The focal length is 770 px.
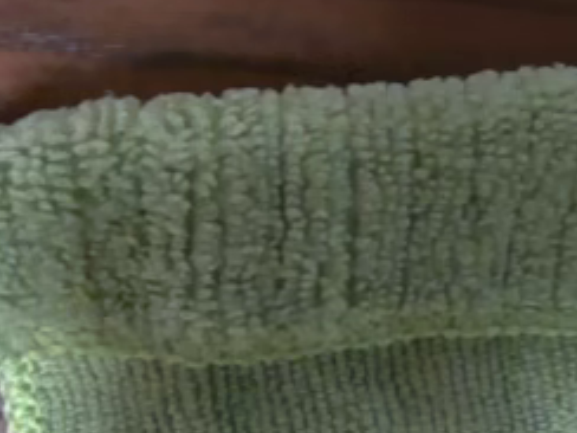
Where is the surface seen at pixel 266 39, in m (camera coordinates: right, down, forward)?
(-0.002, -0.024, 0.107)

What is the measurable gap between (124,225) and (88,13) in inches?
1.27

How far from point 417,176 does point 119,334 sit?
4.0 cm

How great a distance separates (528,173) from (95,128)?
5.0 centimetres

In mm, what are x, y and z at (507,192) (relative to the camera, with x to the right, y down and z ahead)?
(27, -3, 93)

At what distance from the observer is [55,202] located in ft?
0.30

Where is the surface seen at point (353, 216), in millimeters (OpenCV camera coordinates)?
(8, 0, 92)

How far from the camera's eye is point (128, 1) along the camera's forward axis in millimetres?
107

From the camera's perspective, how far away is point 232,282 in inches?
3.65

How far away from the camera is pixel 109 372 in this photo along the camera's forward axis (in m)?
0.10

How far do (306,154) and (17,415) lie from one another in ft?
0.17

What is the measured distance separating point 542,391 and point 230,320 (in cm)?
4.4

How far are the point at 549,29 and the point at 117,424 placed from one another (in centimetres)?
7.9

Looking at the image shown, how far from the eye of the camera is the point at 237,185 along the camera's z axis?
0.09 meters

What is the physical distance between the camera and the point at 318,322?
0.314 ft

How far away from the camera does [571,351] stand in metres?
0.10

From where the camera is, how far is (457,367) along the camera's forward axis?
0.10 metres

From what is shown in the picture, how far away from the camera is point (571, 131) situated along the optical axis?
3.61 inches
